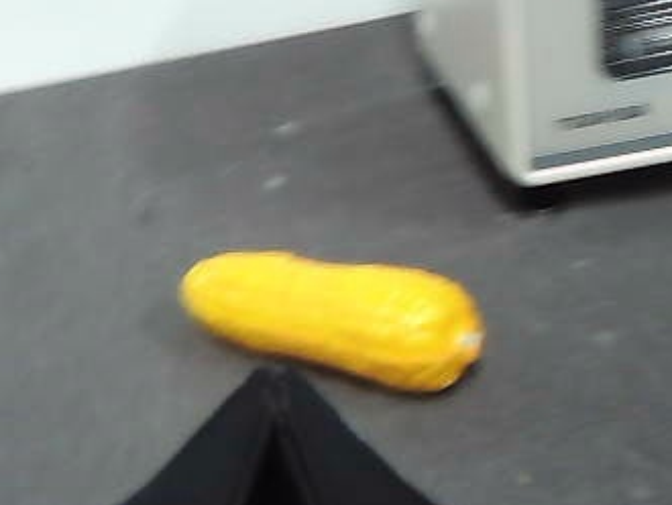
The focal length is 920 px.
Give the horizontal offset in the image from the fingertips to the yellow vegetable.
right: 2.1cm
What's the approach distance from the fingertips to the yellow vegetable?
roughly 21.0cm
